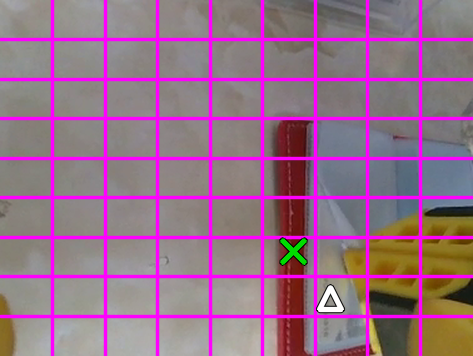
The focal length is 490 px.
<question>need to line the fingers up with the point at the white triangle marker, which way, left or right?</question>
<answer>right</answer>
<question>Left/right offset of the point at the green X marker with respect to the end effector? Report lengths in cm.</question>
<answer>right by 3.4 cm</answer>
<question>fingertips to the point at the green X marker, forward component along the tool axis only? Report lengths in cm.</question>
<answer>approx. 9.3 cm</answer>
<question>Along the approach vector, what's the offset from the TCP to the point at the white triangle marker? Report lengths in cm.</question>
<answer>approx. 8.7 cm</answer>
